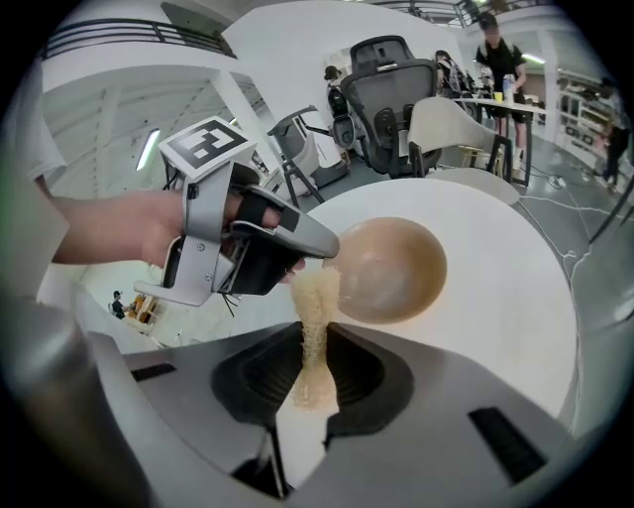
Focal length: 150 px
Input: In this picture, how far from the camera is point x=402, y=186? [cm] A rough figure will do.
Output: 26 cm
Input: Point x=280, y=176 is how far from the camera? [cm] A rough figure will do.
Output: 233 cm
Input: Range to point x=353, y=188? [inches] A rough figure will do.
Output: 66 in
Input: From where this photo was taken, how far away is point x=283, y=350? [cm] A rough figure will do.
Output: 8 cm
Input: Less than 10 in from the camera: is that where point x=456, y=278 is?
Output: Yes
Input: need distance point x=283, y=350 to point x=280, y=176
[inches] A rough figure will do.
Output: 106 in
